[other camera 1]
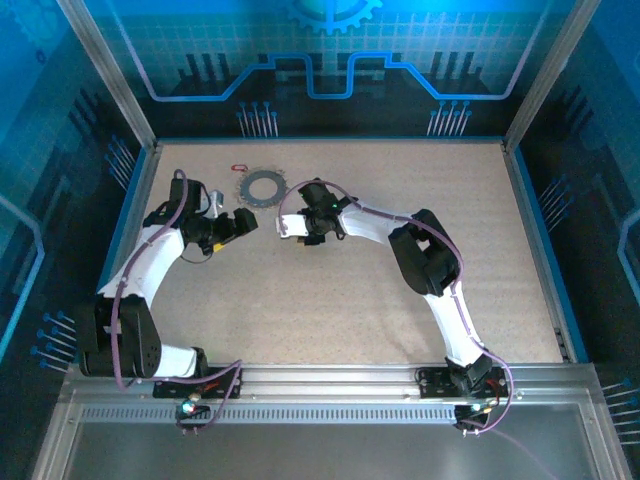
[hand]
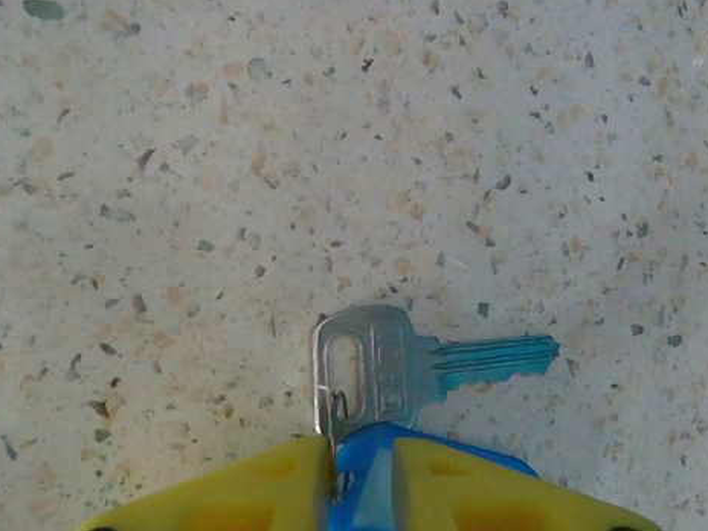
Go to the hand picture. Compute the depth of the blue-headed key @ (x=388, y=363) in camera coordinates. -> roughly 0.110m
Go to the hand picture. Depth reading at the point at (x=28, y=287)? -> roughly 0.088m
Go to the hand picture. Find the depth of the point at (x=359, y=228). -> roughly 0.108m
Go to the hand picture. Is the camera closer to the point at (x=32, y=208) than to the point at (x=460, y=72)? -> yes
